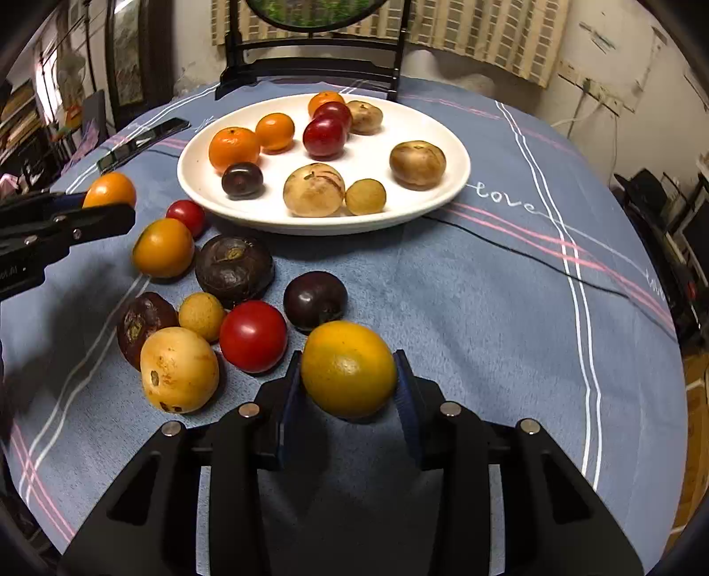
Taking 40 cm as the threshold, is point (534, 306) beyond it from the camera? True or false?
false
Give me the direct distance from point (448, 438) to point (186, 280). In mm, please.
162 mm
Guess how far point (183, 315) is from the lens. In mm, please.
114 mm
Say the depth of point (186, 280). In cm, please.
14.8 cm
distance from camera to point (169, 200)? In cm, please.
19.3 cm
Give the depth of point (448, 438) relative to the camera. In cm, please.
6.5 cm
